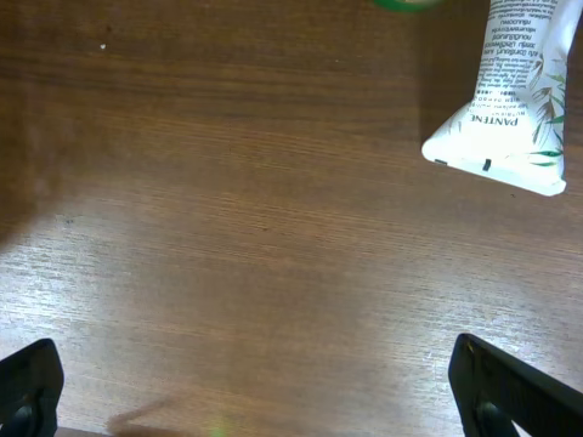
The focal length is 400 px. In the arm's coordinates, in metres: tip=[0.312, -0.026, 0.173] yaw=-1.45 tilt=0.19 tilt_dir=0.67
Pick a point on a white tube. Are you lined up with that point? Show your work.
White tube: pixel (498, 140)
Going straight down, the gripper lands at: (284, 191)
Error right in the image ~ 0.113 m
Error up in the image ~ 0.042 m
Image right, in the arm's axes = (cos(yaw), sin(yaw)) = (cos(-1.45), sin(-1.45)) = (0.121, -0.993)
Image up, in the arm's axes = (-sin(yaw), cos(yaw)) = (0.993, 0.121)
Move = error right * image right + error up * image up = 0.113 * (0.121, -0.993) + 0.042 * (0.993, 0.121) = (0.055, -0.107) m
Target = tip + move = (0.312, -0.026) + (0.055, -0.107) = (0.367, -0.133) m
Length of the move = sqrt(0.055**2 + (-0.107)**2) = 0.120 m
Lined up (within 0.02 m)? 0.120 >= 0.02, so no
